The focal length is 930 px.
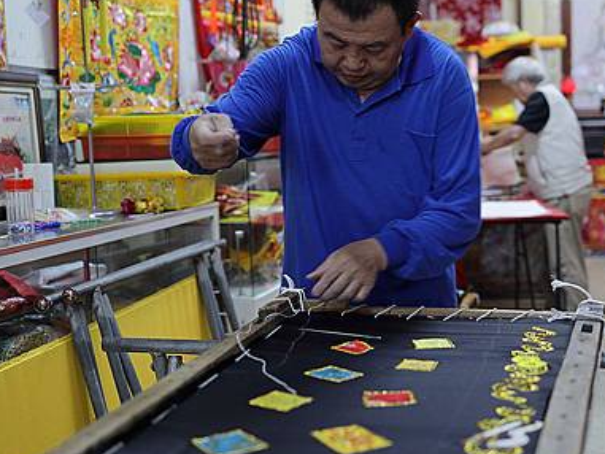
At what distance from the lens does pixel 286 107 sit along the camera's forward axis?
199cm

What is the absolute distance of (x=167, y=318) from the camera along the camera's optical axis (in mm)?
3003

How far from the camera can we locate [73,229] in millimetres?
2664

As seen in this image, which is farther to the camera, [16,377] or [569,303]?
[569,303]

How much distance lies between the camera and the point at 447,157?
75.4 inches

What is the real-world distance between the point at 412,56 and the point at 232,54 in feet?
9.49

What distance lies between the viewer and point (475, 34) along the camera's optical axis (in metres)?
9.57

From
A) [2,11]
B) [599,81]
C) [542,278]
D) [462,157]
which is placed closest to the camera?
[462,157]

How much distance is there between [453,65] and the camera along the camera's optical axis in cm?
197

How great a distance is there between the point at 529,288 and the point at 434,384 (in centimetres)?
407

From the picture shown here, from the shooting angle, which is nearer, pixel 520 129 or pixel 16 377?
pixel 16 377

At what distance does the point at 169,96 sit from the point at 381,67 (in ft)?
8.62

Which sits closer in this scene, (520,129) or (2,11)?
(2,11)

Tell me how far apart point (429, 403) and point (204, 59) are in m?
3.56

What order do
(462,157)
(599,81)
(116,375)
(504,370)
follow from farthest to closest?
(599,81), (116,375), (462,157), (504,370)

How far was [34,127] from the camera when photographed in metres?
3.09

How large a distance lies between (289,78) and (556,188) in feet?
13.3

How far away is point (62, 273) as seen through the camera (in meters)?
2.72

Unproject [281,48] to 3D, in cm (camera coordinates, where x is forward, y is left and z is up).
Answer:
(202, 4, 39)

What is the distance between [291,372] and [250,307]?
2.28 meters

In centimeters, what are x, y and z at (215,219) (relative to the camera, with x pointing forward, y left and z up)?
(347, 32, 3)

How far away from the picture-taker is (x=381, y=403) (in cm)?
137

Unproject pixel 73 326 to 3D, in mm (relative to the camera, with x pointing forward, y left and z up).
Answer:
(2387, 580, -251)
